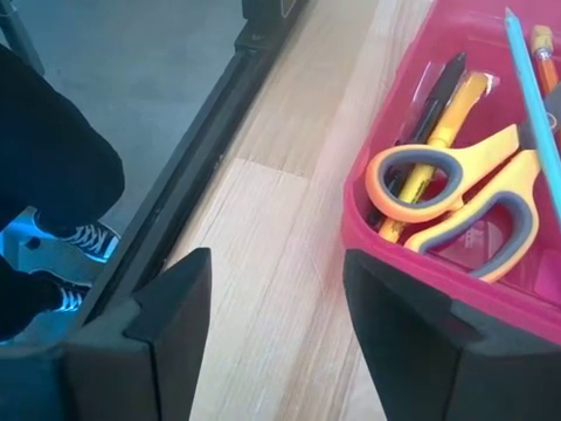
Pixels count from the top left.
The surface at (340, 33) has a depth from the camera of 27.4 cm.
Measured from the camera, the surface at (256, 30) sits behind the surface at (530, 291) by 8.1 cm.
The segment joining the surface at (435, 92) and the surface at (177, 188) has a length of 15.5 cm.
